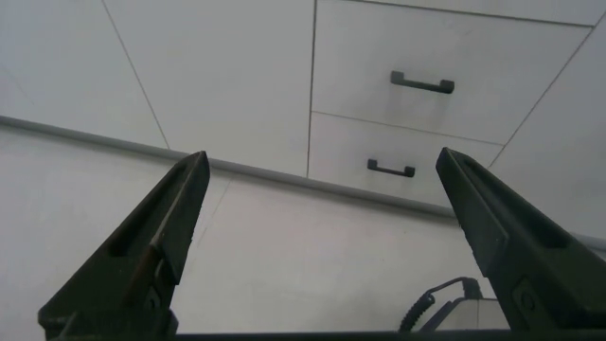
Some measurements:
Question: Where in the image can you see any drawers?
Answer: (445, 80)

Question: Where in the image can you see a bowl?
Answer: No bowl in view.

